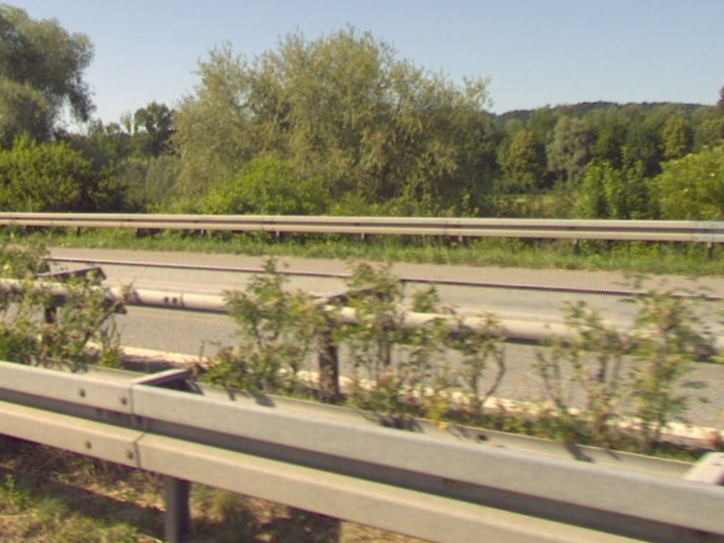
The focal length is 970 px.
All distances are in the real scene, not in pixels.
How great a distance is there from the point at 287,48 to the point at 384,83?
157 inches

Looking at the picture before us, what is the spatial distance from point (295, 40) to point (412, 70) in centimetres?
518

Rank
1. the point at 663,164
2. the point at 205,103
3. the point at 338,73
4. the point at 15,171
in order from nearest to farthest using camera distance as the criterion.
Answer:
the point at 663,164 < the point at 15,171 < the point at 338,73 < the point at 205,103

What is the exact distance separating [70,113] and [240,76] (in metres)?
29.2

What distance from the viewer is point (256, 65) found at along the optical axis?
36.0m

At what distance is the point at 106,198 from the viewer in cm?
3004

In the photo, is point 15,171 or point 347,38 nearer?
point 15,171

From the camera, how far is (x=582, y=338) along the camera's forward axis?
3.97 meters

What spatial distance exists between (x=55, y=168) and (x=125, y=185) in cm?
271

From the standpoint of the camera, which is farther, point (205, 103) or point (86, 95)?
point (86, 95)

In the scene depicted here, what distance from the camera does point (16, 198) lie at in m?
29.0

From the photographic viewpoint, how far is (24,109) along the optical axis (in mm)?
48477

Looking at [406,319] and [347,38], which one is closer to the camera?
[406,319]

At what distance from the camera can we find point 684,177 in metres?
24.5

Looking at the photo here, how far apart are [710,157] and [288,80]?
15650 mm

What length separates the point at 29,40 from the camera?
54094 millimetres

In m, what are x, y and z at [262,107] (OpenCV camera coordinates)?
(-3.74, -6.01, 36.27)

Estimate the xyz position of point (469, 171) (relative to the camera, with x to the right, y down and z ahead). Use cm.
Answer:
(364, -341, 3493)

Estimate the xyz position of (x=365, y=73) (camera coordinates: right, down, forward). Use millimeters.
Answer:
(70, -6929, 34852)

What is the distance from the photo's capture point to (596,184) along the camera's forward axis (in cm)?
2390

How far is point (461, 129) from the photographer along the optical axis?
34.0 m

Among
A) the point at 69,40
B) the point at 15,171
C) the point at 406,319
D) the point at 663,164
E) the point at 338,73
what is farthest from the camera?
the point at 69,40

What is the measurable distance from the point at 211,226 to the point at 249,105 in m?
15.7
